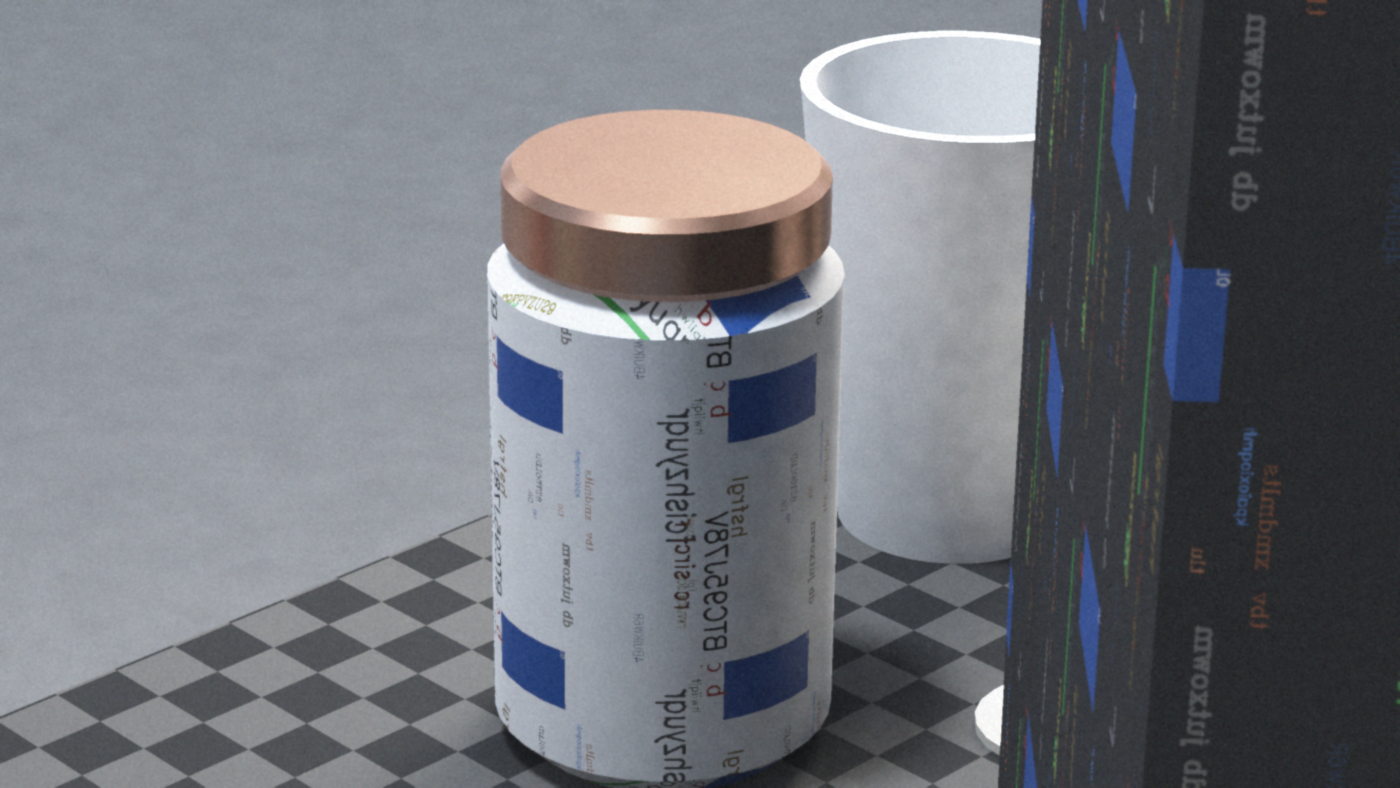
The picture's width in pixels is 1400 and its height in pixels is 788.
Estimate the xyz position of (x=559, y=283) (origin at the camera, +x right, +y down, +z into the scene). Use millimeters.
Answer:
(-24, -19, 548)

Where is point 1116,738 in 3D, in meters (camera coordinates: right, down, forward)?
(0.049, 0.040, 0.381)

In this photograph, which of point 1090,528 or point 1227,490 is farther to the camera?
point 1090,528

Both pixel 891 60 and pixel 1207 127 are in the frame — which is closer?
pixel 1207 127

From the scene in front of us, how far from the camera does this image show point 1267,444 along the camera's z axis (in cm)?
33.6

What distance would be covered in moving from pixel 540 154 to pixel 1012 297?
0.117 m

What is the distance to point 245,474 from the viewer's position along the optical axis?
285.7 centimetres

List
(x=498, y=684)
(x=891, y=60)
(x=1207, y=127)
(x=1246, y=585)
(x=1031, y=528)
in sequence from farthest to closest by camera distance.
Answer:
(x=891, y=60) > (x=498, y=684) > (x=1031, y=528) > (x=1246, y=585) > (x=1207, y=127)

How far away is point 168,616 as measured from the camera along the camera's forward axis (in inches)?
103.09

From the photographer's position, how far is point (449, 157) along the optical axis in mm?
3588

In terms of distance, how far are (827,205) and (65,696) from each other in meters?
0.177

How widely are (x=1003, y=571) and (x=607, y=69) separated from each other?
10.612 ft

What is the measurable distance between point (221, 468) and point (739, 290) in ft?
7.759

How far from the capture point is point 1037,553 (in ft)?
1.658

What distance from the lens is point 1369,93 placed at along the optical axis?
32.0 centimetres

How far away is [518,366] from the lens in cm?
55.7

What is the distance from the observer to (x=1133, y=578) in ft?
1.205
